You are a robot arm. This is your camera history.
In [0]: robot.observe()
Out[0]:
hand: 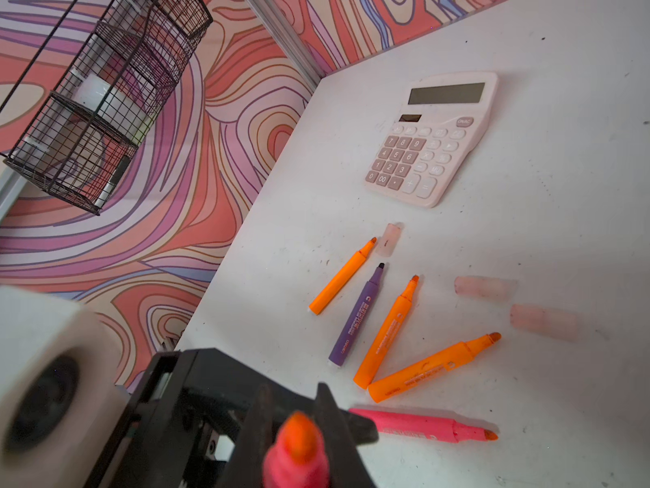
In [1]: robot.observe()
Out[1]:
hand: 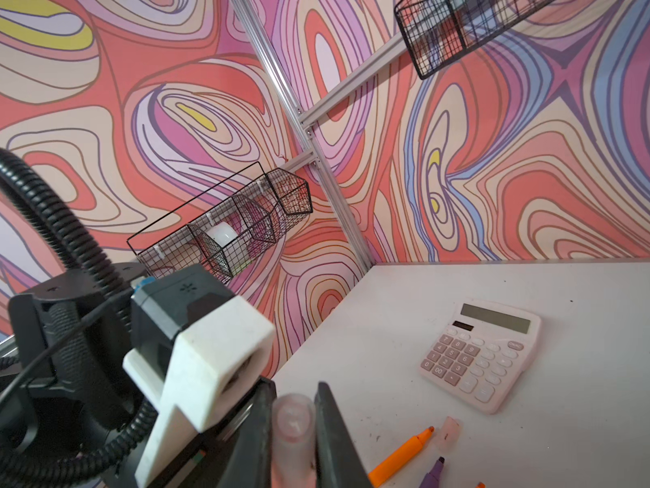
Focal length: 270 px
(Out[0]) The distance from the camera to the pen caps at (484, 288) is 25 cm.
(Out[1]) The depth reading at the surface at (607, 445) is 31 cm.
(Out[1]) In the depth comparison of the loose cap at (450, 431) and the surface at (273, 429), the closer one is the surface at (273, 429).
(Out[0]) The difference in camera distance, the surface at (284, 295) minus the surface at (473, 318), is 16 cm.
